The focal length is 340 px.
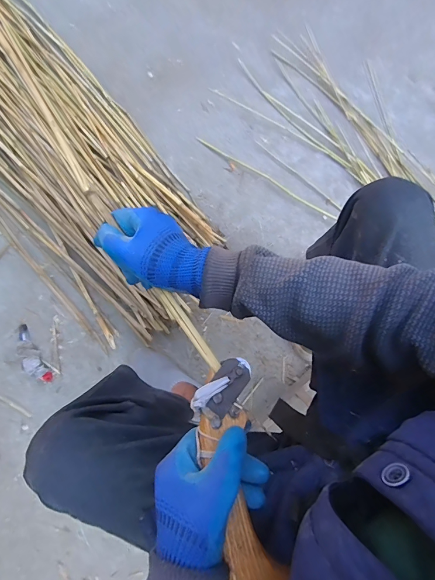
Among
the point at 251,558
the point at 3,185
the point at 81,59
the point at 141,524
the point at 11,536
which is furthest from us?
the point at 81,59

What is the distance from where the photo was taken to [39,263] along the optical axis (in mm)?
904

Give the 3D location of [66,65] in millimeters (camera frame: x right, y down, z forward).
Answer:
(-459, -685, 1022)

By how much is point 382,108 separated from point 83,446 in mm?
1174

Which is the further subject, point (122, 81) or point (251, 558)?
point (122, 81)

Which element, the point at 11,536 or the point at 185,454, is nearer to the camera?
the point at 185,454

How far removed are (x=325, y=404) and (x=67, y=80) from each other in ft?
3.695

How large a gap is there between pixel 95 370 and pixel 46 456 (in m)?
0.510

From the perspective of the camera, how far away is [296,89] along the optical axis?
101.5 centimetres

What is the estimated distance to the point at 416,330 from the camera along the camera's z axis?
0.271 meters

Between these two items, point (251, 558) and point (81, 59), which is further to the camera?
point (81, 59)

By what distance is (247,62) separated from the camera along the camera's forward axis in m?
1.039

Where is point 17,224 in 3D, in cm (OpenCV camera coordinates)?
(-54.9, -17.9, 92.2)

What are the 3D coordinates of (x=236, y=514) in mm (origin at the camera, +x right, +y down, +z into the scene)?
(17, 200, 299)

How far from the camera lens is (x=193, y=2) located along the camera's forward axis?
3.576 feet

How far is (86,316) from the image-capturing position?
0.875 metres

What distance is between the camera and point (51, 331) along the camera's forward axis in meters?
0.869

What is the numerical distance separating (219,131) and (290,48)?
13.64 inches

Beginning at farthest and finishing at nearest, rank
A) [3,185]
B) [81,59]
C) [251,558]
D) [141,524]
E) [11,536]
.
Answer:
[81,59]
[3,185]
[11,536]
[141,524]
[251,558]

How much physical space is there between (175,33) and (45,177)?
636 millimetres

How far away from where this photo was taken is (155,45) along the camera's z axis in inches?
41.70

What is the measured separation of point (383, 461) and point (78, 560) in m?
0.837

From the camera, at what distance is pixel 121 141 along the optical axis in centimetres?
95.9
